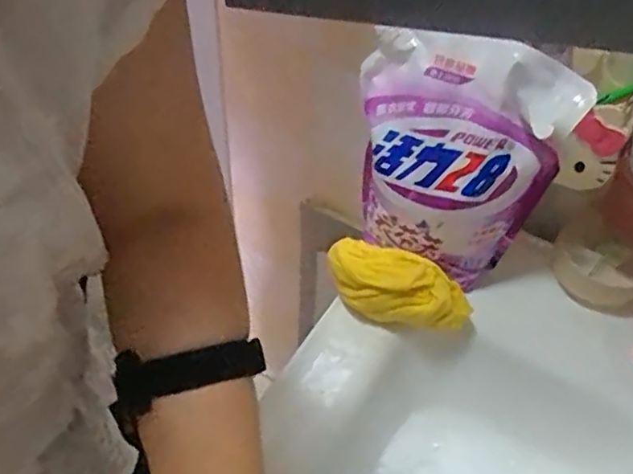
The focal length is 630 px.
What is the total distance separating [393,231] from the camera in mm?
647

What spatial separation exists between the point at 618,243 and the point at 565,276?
0.07 metres

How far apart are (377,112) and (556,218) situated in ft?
0.89

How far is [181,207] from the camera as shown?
13.74 inches

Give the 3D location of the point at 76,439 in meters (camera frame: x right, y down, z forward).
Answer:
(-0.158, 0.134, 0.423)

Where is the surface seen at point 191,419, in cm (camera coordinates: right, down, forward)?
(-6.8, 9.9, 34.3)

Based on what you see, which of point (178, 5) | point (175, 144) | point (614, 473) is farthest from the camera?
point (614, 473)

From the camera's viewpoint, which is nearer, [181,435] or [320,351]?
[181,435]

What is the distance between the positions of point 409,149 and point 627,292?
0.29m

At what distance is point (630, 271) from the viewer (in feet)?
2.22

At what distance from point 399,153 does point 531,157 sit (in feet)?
0.41

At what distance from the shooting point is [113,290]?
14.52 inches

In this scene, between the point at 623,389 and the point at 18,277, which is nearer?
the point at 18,277

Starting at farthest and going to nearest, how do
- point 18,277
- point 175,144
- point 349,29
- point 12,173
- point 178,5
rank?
point 349,29 → point 175,144 → point 178,5 → point 18,277 → point 12,173

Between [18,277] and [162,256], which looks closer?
[18,277]

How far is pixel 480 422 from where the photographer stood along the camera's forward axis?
0.64 m

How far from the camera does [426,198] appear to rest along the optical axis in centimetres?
60.2

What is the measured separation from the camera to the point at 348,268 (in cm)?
62.9

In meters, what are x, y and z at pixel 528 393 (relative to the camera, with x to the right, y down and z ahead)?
(0.221, 0.163, 0.641)

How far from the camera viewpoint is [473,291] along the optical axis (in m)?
0.68

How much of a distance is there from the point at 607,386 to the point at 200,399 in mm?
458

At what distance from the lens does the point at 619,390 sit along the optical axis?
616mm

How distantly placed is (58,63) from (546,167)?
0.46 m
